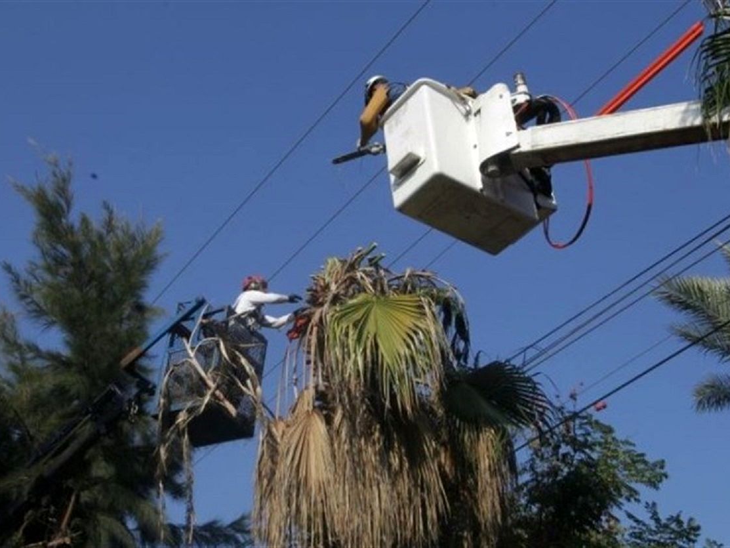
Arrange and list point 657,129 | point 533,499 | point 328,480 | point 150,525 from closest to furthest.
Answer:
point 657,129, point 328,480, point 533,499, point 150,525

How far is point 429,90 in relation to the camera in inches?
258

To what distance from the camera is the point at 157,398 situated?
12554mm

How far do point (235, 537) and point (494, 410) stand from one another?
245 inches

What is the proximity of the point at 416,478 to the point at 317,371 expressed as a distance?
1128 millimetres

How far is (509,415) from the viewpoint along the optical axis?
10.8 metres

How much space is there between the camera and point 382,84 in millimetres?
7351

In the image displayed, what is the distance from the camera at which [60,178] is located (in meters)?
17.2

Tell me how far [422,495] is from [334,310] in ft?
4.97

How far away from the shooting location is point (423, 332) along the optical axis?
1003 cm

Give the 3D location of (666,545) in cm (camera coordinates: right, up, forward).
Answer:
(260, -234, 1199)

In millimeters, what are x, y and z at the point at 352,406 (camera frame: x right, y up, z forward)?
(-89, -951, 9977)

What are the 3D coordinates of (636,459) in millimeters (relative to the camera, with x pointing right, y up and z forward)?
(2415, -1645, 12358)

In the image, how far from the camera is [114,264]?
16903mm

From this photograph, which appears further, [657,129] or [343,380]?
[343,380]

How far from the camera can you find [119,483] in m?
15.9

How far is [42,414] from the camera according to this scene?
16250 millimetres

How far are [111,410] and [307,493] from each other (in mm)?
5603

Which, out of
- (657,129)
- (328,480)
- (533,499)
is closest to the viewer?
(657,129)

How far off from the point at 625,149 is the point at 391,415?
4.39 metres

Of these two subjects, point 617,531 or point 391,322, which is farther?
point 617,531

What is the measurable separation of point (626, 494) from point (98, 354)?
6.85 m

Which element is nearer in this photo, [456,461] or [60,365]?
[456,461]
